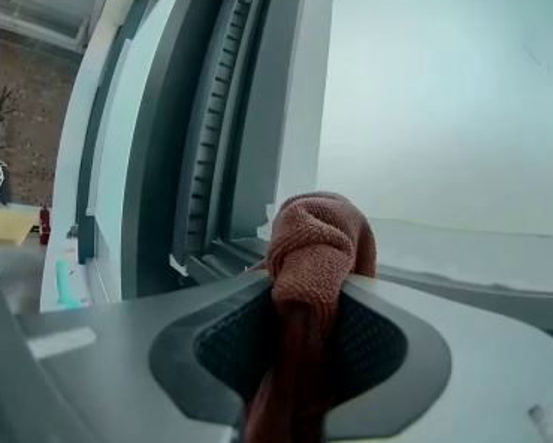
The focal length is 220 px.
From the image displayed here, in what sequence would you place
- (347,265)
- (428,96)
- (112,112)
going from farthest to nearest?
(112,112) > (428,96) > (347,265)

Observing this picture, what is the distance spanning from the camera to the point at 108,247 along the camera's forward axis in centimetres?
106.7

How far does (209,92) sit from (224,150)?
51 mm

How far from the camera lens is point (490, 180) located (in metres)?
0.105

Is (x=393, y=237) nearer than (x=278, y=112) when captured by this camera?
Yes

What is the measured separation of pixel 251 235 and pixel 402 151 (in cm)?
15.2

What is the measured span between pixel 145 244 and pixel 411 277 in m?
0.216

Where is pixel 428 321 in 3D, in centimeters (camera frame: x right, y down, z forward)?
(4.8, 3.6, 6.5)

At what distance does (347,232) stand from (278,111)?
16.3cm

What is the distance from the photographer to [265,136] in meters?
0.205

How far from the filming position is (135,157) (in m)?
0.205

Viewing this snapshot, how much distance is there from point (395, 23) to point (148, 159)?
24.8 centimetres

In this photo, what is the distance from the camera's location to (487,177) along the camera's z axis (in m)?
0.106

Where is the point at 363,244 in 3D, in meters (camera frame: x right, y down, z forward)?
(0.041, 0.012, 0.103)

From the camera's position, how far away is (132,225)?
203 mm

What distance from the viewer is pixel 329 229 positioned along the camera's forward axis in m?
0.093

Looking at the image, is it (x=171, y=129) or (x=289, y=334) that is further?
(x=171, y=129)

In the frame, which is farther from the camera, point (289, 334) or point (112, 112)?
point (112, 112)

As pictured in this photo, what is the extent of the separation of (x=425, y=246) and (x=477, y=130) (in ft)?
0.288

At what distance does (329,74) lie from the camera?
17.8 centimetres

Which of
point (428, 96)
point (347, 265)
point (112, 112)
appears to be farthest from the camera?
point (112, 112)

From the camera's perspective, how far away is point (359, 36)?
0.152 m

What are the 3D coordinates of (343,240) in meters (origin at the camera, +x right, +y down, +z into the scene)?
(0.027, 0.008, 0.092)
